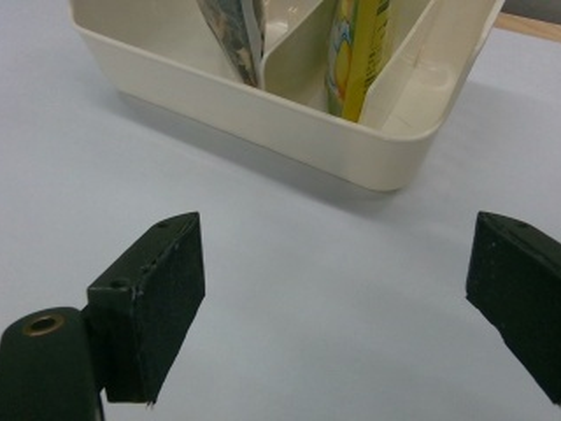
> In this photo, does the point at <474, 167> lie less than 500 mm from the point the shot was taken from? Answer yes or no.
Yes
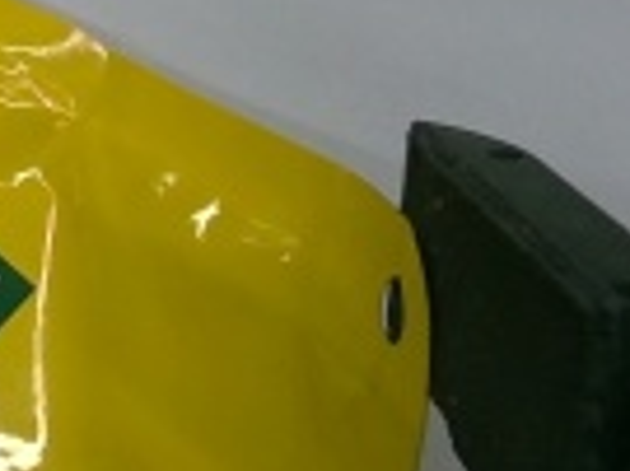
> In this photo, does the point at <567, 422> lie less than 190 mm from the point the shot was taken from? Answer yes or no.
Yes
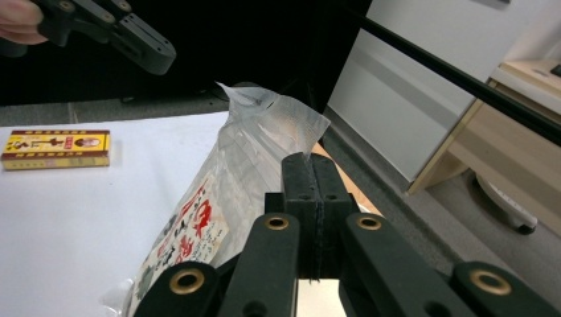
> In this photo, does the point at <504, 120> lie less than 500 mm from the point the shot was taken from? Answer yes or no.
No
